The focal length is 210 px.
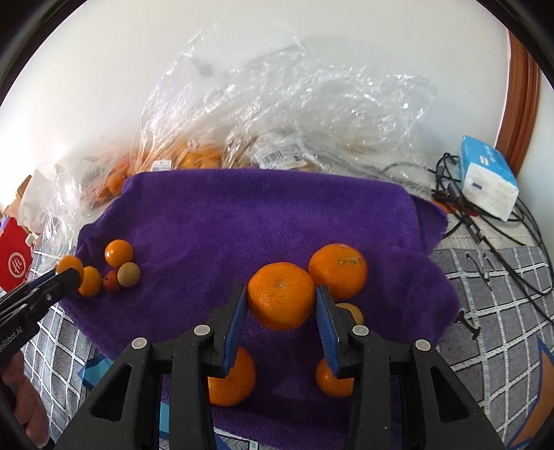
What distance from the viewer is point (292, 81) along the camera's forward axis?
22.2 cm

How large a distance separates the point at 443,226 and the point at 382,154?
0.414 ft

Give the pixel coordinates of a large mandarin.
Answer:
(281,300)

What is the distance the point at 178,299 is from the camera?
0.156 m

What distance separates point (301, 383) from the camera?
0.110 m

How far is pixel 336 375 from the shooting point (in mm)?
64

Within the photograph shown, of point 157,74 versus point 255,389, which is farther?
point 157,74

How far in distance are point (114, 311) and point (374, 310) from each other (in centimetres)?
22.6

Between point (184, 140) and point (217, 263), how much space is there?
210 mm

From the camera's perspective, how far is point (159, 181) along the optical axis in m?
0.233

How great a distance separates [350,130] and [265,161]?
0.120 m

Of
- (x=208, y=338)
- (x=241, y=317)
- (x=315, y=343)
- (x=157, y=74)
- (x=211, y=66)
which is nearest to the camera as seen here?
(x=208, y=338)

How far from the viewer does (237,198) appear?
220 millimetres

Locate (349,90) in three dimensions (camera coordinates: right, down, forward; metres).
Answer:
(0.077, -0.165, 0.193)

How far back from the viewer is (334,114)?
0.743ft

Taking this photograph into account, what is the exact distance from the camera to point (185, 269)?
6.84 inches

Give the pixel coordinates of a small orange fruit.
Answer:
(69, 264)

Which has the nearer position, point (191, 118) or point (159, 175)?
point (159, 175)

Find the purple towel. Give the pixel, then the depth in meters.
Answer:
[263, 214], 0.207 meters

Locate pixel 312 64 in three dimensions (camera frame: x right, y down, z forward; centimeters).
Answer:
(4.0, -22.4, 21.1)
